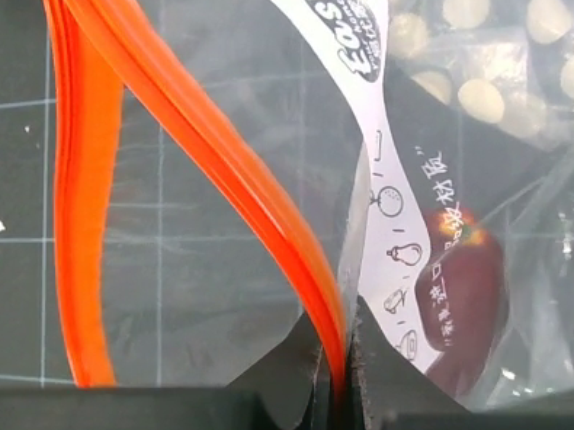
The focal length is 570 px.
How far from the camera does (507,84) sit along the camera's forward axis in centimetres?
30.7

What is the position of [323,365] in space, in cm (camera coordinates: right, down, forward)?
(0.7, 2.7, 10.1)

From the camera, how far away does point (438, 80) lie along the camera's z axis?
317 millimetres

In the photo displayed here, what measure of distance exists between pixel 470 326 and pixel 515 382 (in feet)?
0.14

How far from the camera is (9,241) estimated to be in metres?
0.47

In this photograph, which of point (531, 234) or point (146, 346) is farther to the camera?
point (146, 346)

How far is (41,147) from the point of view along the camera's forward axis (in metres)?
0.47

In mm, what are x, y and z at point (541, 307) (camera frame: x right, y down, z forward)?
(144, 52, 307)

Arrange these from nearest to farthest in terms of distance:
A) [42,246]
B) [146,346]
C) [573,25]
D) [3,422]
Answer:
[3,422] < [573,25] < [146,346] < [42,246]

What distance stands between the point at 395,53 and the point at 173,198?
18.1 centimetres

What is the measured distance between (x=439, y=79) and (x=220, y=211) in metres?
0.17

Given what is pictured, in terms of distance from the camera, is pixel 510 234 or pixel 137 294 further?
pixel 137 294

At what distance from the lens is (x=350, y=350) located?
0.355 ft

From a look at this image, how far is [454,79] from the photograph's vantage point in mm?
315

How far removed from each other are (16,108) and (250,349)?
277mm

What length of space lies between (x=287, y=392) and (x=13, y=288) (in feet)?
1.45

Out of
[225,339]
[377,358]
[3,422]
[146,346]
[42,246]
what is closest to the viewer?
[3,422]

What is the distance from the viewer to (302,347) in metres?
0.11

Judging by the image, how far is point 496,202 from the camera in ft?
1.01

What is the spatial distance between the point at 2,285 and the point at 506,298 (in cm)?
38.7

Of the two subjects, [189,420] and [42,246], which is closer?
[189,420]

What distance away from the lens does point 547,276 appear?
12.07 inches

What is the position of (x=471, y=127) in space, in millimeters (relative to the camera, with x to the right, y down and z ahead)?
(103, -49, 312)
